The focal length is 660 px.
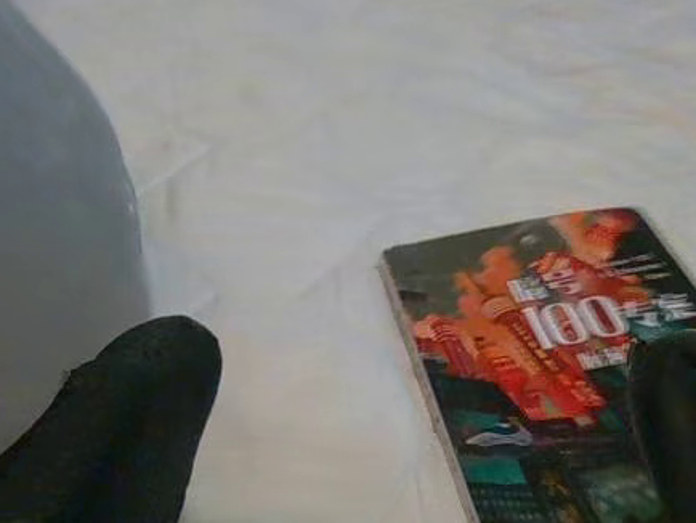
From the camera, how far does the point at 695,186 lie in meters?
0.43

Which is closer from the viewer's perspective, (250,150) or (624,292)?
(624,292)

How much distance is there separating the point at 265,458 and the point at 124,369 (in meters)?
0.20

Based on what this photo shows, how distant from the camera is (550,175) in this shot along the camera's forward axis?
435mm

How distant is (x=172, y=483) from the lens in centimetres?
8.1

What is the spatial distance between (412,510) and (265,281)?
0.493 ft

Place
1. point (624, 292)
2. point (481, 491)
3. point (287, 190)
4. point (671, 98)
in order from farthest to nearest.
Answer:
point (671, 98) → point (287, 190) → point (624, 292) → point (481, 491)

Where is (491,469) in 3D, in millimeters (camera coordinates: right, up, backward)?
(58, -85, -262)

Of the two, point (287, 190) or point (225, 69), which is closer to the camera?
point (287, 190)

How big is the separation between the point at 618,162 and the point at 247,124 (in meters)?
0.26

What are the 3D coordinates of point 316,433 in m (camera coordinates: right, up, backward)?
(-0.014, -0.075, -0.283)

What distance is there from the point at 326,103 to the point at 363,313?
0.22m

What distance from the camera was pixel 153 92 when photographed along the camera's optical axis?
50.7 cm

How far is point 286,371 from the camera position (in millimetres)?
309

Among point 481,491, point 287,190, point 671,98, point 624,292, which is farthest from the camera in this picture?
point 671,98

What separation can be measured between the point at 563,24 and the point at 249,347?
0.45 m

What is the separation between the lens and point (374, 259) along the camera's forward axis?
14.62 inches

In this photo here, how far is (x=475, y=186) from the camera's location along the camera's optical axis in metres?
0.42

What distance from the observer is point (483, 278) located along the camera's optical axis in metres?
0.34

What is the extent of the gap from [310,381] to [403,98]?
27.4 cm

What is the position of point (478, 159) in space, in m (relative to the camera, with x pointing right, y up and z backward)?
(0.088, 0.068, -0.446)

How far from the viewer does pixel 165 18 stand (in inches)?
23.69

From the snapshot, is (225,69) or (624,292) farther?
(225,69)
